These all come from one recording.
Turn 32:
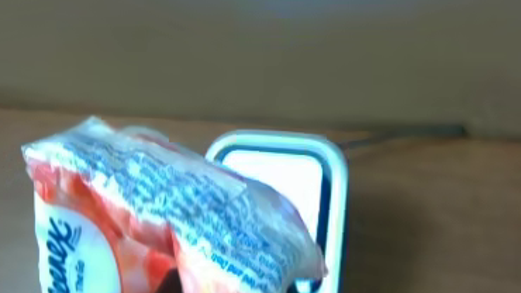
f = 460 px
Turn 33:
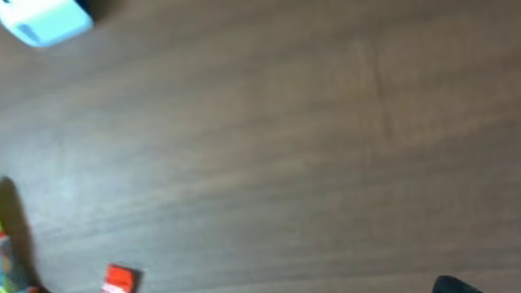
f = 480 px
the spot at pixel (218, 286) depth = 41.7 cm
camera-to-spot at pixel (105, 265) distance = 45.1 cm
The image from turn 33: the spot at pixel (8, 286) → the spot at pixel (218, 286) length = 21.2 cm
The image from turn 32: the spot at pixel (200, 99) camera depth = 38.3 cm
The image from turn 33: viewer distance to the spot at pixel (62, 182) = 48.4 cm
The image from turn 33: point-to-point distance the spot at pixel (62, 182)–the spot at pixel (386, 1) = 36.1 cm
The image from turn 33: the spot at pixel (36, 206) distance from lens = 48.8 cm
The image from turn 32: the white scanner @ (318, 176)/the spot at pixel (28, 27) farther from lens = the spot at pixel (28, 27)
